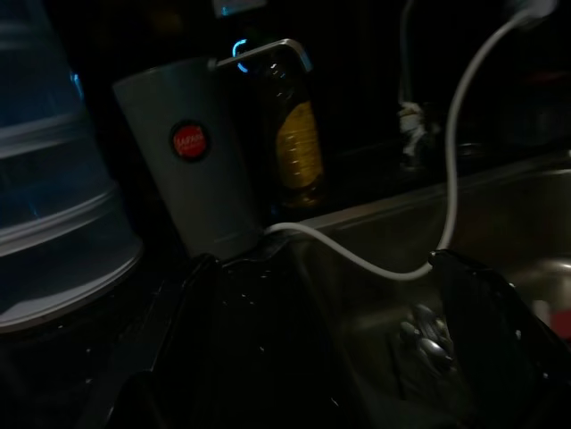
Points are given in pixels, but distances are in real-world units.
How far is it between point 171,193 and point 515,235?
1.879 ft

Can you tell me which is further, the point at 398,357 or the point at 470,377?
the point at 398,357

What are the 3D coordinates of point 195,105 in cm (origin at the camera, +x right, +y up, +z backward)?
(-10.4, 12.0, -39.6)

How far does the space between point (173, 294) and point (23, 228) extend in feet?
1.374

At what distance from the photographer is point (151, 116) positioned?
0.391m

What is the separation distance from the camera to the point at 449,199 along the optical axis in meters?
0.583

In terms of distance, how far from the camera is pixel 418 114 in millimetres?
576

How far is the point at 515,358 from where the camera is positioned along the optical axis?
68 millimetres

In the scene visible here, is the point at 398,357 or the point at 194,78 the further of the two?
the point at 398,357

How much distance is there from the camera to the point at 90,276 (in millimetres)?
470

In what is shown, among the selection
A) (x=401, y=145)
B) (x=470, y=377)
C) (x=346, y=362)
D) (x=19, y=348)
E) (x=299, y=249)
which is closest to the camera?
(x=470, y=377)

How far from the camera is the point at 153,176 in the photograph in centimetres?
43.2

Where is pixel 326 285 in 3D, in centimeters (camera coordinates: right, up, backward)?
(5.5, -10.8, -55.2)

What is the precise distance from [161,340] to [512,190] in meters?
0.670

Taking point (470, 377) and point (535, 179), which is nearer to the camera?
point (470, 377)

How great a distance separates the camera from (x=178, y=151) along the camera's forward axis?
40.2 centimetres

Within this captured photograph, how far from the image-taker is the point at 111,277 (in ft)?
1.519

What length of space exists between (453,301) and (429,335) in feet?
1.748

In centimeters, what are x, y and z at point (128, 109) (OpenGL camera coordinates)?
(-17.8, 11.5, -39.5)

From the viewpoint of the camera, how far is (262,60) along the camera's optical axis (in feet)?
1.735

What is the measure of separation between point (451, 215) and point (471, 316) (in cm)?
54.1

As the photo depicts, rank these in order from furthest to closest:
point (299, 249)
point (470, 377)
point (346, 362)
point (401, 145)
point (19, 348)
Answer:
point (401, 145)
point (299, 249)
point (19, 348)
point (346, 362)
point (470, 377)

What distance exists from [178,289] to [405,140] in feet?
1.935
